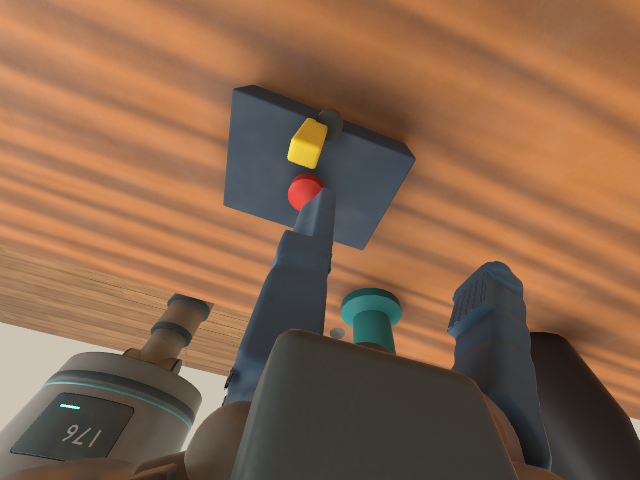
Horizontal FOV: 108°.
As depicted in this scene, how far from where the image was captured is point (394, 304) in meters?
0.29

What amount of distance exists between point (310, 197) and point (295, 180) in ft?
0.05

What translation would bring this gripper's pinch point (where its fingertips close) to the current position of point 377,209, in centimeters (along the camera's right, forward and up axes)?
(4.0, 3.9, 0.8)

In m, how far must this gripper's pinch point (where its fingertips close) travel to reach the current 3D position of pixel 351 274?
0.15

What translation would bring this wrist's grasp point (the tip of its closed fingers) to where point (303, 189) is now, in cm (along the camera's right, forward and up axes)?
(-1.7, 0.9, 1.8)

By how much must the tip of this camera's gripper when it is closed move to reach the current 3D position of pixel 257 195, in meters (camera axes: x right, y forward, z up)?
(-0.057, 0.041, 0.020)

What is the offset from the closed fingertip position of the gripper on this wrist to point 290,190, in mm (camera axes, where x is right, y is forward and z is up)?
(-26, 13, 18)

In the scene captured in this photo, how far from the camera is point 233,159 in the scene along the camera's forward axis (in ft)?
0.57

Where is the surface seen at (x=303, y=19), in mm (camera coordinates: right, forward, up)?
(-11, 155, 146)

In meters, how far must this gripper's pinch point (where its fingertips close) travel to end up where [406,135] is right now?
0.10

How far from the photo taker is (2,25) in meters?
0.17

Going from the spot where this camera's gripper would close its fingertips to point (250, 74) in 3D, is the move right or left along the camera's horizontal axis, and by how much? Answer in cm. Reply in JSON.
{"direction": "left", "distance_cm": 5.8}

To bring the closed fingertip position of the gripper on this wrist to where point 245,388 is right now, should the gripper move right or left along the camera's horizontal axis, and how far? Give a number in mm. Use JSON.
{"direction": "left", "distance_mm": 22}

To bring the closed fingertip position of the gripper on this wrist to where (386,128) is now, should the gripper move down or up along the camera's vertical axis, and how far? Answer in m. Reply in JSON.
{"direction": "up", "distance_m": 0.073}

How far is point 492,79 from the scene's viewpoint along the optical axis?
0.17 m

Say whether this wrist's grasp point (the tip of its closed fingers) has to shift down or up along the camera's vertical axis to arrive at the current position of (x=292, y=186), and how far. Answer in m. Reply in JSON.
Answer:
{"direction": "up", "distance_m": 0.020}

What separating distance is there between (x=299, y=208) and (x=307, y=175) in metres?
0.02

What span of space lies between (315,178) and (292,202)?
0.02m

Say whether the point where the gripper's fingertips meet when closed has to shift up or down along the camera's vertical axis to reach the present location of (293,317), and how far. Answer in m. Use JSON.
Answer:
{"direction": "down", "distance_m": 0.038}

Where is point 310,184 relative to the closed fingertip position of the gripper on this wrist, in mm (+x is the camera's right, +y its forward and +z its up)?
(-12, 8, 21)
